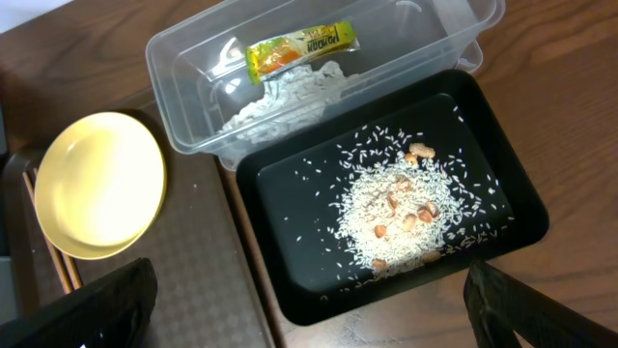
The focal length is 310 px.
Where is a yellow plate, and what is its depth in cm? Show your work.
Position in the image: (99, 188)
Endpoints: (48, 237), (151, 134)
Apparent size = √((151 - 48)² + (237 - 134)²) = 146 px
True size ≈ 18.6 cm
Depth = focal length × true size / apparent size = 310 × 18.6 / 146 = 39.5 cm
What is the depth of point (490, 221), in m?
0.33
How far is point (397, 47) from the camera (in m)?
0.37
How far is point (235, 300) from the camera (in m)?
0.36
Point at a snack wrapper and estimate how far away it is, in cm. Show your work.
Position in the image: (277, 53)
Endpoints: (248, 66), (352, 30)
Apparent size = √((352 - 248)² + (66 - 30)²) = 110 px
True size ≈ 13.1 cm
Depth = focal length × true size / apparent size = 310 × 13.1 / 110 = 36.9 cm
